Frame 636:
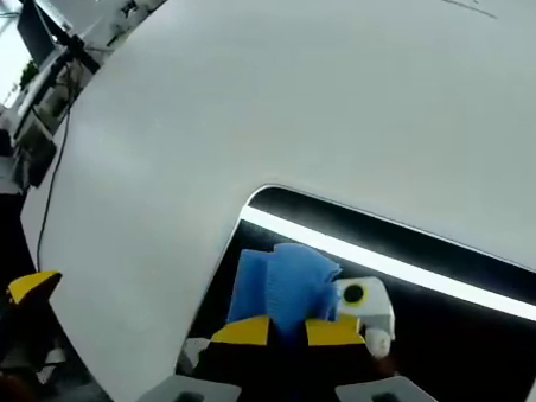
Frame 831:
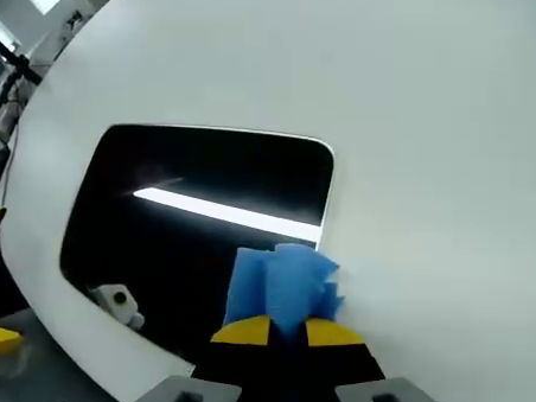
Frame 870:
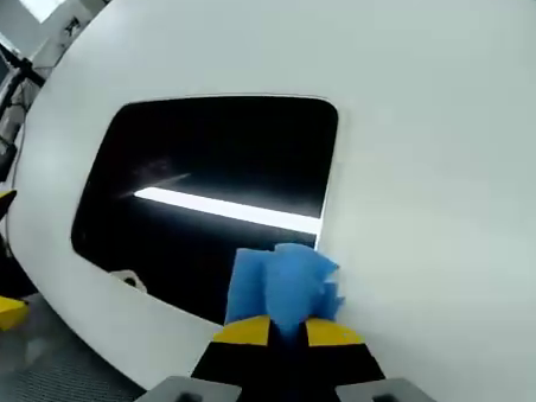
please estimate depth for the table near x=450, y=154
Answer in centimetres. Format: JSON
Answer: {"answer_cm": 13.3}
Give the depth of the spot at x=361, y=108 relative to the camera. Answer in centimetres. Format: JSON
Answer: {"answer_cm": 15.8}
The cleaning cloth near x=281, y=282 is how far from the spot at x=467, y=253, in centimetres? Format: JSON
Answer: {"answer_cm": 11.5}
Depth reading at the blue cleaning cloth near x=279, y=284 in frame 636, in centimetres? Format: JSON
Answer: {"answer_cm": 10.7}
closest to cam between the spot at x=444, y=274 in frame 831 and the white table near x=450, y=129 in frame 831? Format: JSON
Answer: {"answer": "spot at x=444, y=274 in frame 831"}
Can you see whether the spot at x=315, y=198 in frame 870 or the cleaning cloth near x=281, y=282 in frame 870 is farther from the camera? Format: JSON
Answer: {"answer": "spot at x=315, y=198 in frame 870"}
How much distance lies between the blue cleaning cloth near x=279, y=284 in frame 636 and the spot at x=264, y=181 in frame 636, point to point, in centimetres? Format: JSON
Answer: {"answer_cm": 8.0}
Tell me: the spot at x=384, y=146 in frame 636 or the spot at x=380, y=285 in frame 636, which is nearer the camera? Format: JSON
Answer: {"answer": "spot at x=380, y=285 in frame 636"}
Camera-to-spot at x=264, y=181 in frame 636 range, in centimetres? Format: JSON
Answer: {"answer_cm": 16.9}
